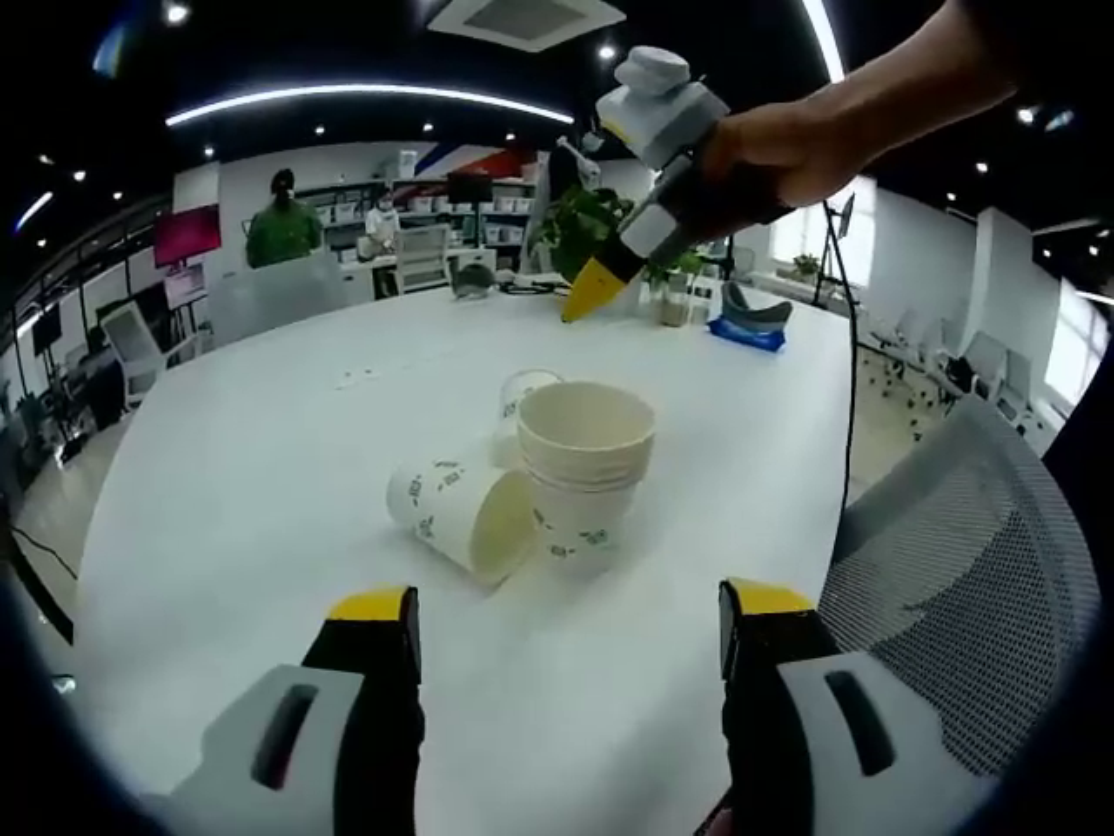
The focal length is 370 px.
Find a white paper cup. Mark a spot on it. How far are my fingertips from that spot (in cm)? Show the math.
Where the fingertips would meet: pixel (558, 559), depth ≈ 12.4 cm
White paper cup: pixel (465, 505), depth ≈ 19.6 cm
Ahead = object depth - fingertip depth = 19.6 - 12.4 = 7.2 cm
Right of the fingertips ≈ -5.3 cm
Down from the fingertips ≈ -0.1 cm
Total distance = √(ahead² + right² + down²) = √(7.2² + (-5.3)² + (-0.1)²) = 8.9 cm
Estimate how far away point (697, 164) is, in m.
0.18
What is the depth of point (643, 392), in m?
0.47
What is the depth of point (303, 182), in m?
3.15
